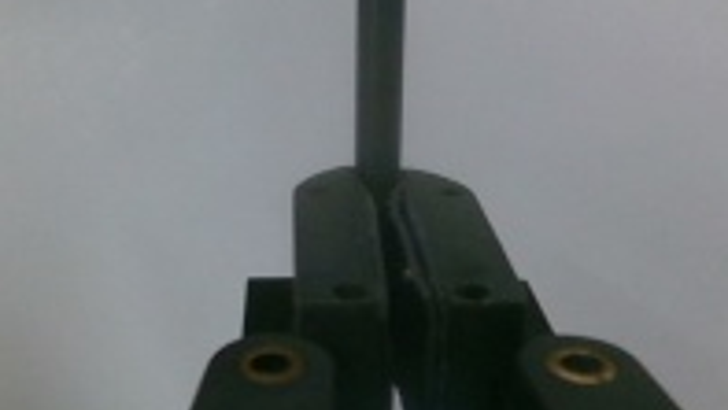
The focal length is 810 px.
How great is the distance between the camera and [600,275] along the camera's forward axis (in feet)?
0.686

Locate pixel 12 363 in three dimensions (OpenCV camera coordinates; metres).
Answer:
(-0.092, 0.041, 0.204)

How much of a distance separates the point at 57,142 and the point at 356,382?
212 millimetres

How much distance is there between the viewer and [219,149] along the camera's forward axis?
25.0 centimetres

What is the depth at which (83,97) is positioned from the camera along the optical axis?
0.271 meters

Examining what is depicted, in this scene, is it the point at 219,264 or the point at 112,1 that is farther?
the point at 112,1

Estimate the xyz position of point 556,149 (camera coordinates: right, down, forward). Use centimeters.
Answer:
(5.6, -1.6, 23.9)

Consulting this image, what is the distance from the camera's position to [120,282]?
21.9 cm

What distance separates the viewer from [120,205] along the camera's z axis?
0.778 feet

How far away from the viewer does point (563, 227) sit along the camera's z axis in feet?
0.722

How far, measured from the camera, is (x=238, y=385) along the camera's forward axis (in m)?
0.063

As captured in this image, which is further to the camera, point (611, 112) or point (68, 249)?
point (611, 112)

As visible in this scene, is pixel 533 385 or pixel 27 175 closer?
pixel 533 385

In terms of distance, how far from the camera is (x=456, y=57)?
270 mm

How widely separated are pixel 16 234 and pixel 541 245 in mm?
151

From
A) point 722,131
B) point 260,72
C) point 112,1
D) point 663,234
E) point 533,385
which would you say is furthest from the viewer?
point 112,1

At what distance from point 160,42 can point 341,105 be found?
0.257ft

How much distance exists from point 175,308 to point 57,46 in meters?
0.136

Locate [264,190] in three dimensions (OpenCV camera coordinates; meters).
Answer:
(-0.030, -0.004, 0.237)

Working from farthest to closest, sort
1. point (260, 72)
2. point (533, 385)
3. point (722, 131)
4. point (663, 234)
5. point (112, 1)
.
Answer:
point (112, 1)
point (260, 72)
point (722, 131)
point (663, 234)
point (533, 385)

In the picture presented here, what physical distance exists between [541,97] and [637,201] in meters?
0.048

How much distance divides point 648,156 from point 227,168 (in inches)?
4.84

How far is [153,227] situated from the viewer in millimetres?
230
